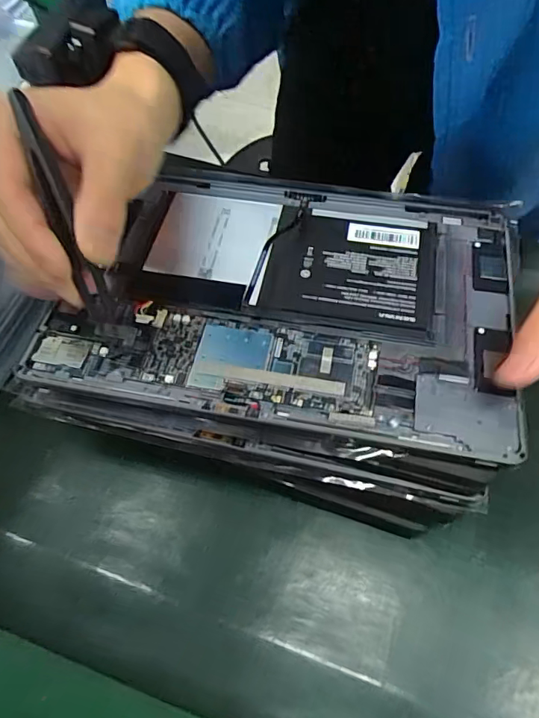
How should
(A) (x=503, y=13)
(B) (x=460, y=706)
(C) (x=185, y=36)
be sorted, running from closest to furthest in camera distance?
(A) (x=503, y=13) → (B) (x=460, y=706) → (C) (x=185, y=36)

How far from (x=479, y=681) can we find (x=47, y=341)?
11.53 inches

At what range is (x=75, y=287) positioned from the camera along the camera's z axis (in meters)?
0.216

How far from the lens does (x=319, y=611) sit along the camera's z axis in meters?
0.273

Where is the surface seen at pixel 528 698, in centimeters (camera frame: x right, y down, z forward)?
(13.4, 17.6, 25.2)

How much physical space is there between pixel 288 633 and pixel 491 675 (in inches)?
4.26

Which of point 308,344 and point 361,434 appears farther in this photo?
point 308,344

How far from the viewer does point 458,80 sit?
260 millimetres

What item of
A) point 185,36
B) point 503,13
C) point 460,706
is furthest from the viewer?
point 185,36

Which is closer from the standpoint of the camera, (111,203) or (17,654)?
(111,203)

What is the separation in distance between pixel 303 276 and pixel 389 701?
9.11 inches

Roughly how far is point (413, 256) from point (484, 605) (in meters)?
0.204

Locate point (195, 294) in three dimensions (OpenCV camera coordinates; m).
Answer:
(-0.043, -0.037, 0.280)

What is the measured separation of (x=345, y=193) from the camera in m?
0.320

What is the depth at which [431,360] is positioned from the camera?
256 millimetres

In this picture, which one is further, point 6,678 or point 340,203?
point 340,203

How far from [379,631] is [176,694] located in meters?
0.113

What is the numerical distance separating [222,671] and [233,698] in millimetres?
13

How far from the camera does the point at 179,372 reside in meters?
0.256

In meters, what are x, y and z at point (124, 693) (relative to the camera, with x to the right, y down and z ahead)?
(-0.075, 0.173, 0.252)

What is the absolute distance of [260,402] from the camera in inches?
9.63

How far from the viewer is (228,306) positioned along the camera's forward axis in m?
0.277

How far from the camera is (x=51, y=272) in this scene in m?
0.210
